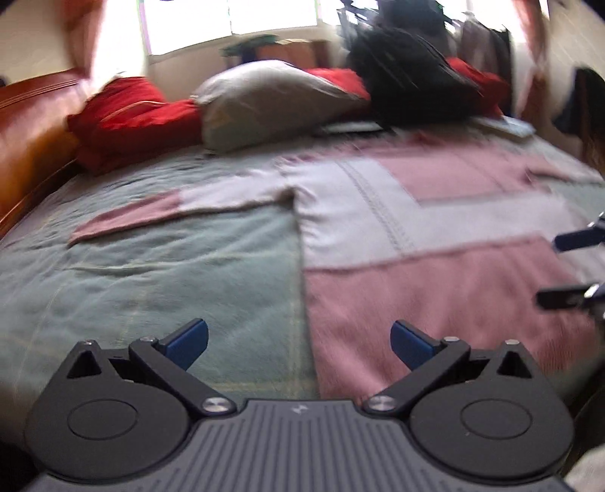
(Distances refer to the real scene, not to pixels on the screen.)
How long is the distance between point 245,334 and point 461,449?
18.5 cm

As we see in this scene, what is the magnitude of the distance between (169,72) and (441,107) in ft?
7.54

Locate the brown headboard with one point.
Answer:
(30, 125)

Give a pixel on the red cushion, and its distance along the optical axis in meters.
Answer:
(124, 117), 0.776 meters

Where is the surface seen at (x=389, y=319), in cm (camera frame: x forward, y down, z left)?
(19.2, 4.7, -6.5)

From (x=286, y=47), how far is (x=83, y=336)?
1.78m

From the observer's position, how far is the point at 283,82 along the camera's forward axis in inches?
25.80

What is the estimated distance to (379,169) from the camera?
38.5 cm

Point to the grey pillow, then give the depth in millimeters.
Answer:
(273, 103), 652 millimeters

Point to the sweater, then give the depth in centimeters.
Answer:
(416, 228), 26.6 centimeters

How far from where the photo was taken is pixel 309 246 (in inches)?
10.47

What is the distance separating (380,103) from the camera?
66.9cm

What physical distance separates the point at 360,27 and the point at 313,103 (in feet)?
1.06

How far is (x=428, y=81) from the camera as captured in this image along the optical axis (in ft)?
1.92

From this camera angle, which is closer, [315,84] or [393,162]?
[393,162]

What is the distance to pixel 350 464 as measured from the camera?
40 millimetres

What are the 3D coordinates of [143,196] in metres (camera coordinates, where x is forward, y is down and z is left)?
(0.485, -0.114, 0.308)

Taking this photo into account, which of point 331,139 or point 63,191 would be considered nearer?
point 331,139

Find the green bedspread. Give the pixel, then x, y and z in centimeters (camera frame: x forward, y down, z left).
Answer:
[169, 272], at (27.8, 1.9, 13.9)

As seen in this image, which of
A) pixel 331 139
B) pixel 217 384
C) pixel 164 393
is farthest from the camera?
pixel 331 139

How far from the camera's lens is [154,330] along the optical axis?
218 mm

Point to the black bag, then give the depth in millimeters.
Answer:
(409, 75), 575 millimeters

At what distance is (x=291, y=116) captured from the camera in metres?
0.67
